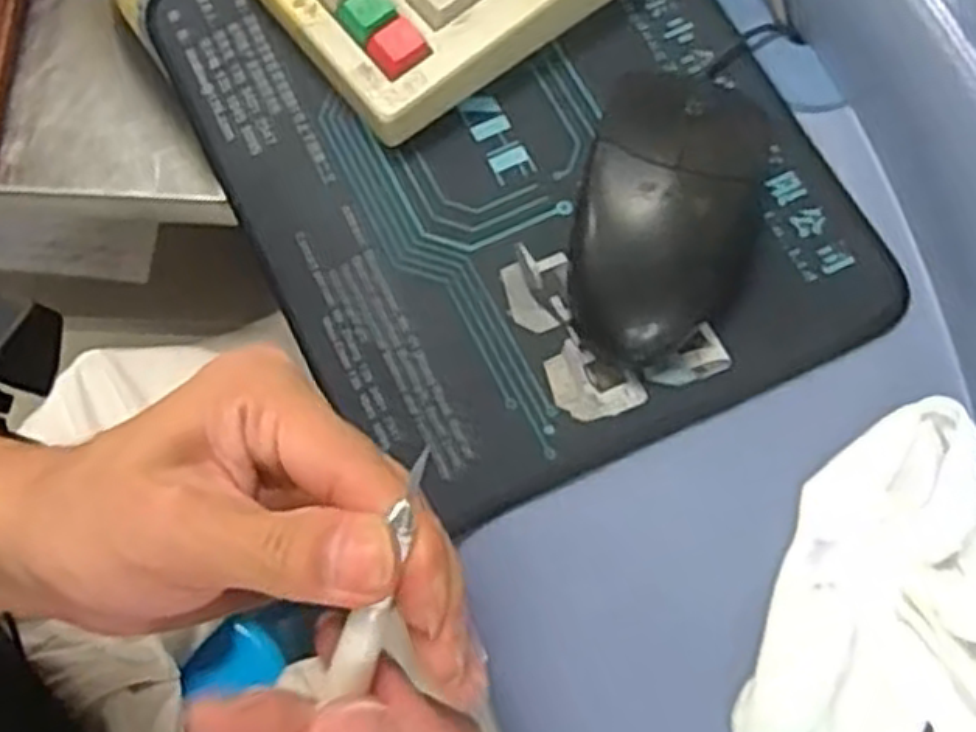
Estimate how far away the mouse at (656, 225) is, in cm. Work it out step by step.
Opposite edges: (697, 74), (637, 375)
True span ≈ 10.7 cm
Apparent span = sqrt((697 - 637)^2 + (375 - 74)^2) = 307 px
Focal length ≈ 1020 px
Depth = focal length * true span / apparent span = 1020 * 10.7 / 307 = 35.6 cm
